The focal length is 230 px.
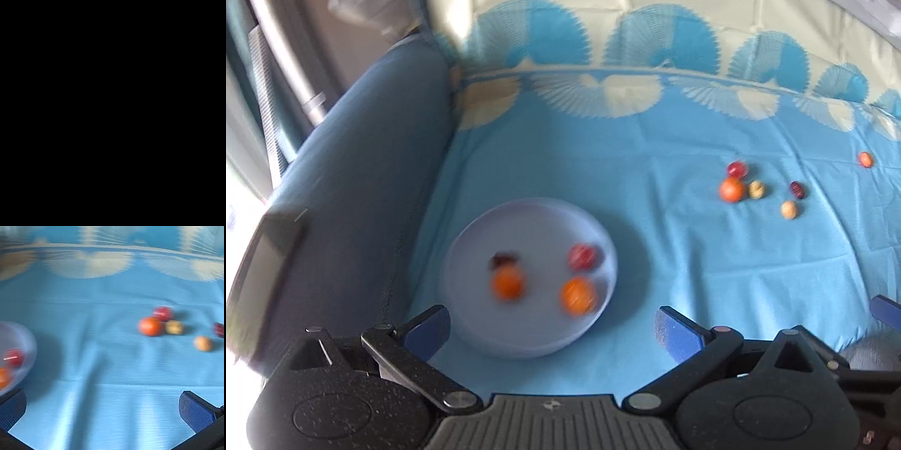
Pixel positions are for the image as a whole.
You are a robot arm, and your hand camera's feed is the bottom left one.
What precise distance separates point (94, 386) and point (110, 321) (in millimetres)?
164

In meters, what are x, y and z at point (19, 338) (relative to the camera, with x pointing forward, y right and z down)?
(0.414, -0.170, 0.000)

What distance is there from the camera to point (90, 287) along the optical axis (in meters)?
0.571

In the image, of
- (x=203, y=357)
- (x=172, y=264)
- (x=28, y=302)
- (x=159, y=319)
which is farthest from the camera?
(x=172, y=264)

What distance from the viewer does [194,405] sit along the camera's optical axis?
4.52 inches

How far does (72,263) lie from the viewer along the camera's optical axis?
66.4 centimetres

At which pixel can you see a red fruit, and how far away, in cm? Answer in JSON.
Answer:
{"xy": [14, 357], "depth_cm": 36.9}

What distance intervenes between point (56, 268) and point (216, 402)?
1.789ft

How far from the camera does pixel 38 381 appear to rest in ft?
1.195

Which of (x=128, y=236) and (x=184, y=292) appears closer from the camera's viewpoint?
(x=184, y=292)

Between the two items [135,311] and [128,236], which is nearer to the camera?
[135,311]

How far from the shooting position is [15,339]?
0.416 m

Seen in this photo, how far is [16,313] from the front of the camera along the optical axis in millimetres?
503

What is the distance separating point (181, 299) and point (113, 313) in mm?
165

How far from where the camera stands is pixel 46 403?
0.332 m

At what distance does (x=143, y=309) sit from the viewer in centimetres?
49.8

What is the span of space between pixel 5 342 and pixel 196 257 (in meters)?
0.592

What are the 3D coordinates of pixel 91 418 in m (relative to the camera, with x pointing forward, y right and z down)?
(0.312, -0.028, 0.112)
